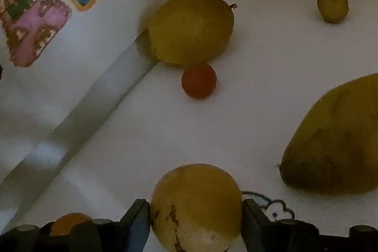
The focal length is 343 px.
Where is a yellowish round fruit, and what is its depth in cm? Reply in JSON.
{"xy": [197, 211], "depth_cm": 12.6}
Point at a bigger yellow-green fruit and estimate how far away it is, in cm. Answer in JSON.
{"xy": [191, 28], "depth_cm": 23.6}
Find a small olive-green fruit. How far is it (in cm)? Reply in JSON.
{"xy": [332, 5], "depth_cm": 23.4}
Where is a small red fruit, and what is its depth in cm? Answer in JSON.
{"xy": [198, 80], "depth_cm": 23.0}
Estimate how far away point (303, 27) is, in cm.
25.4
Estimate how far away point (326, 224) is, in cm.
15.4
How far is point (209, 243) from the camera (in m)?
0.125
